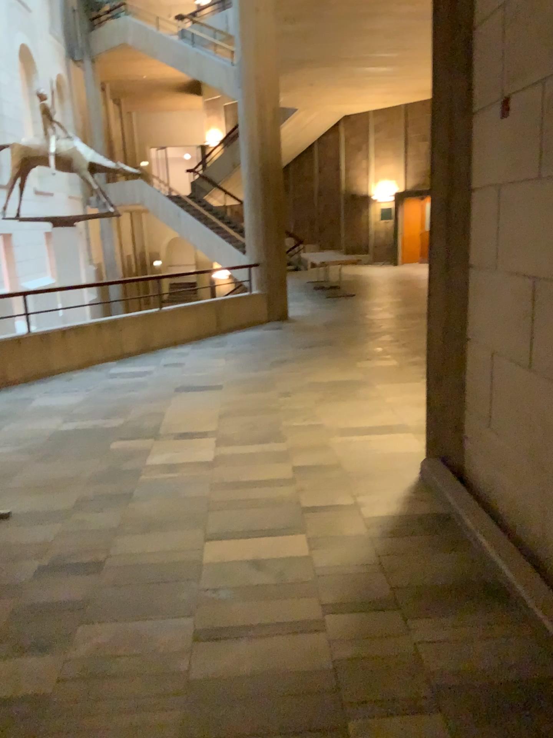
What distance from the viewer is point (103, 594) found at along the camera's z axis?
101 inches

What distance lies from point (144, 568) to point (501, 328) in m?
2.00

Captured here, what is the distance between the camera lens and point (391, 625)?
230 centimetres

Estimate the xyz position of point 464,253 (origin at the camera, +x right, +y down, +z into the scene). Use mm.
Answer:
(1006, -611, 3301)

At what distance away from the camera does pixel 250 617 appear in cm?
239

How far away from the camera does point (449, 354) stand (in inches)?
139

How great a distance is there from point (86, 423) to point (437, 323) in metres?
2.84

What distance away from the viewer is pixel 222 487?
3.57m

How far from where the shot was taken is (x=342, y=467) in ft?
12.4

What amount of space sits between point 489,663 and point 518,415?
110 cm

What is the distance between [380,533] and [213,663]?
1.12 m

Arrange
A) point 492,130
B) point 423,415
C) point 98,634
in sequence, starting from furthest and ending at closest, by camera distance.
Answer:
point 423,415
point 492,130
point 98,634

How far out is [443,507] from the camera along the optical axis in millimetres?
3180

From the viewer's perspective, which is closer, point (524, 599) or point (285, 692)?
point (285, 692)

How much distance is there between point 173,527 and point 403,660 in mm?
1405

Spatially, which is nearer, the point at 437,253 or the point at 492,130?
the point at 492,130

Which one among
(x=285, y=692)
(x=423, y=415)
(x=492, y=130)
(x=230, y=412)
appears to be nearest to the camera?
(x=285, y=692)

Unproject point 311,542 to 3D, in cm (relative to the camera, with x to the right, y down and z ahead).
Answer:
(16, 84, 292)

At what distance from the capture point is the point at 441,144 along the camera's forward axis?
325 cm

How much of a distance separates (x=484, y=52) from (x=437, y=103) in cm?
35

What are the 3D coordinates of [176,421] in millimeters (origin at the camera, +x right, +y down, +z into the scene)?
(-800, 424, 4789)

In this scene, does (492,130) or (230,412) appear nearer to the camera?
(492,130)

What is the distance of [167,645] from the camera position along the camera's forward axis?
2.25 meters
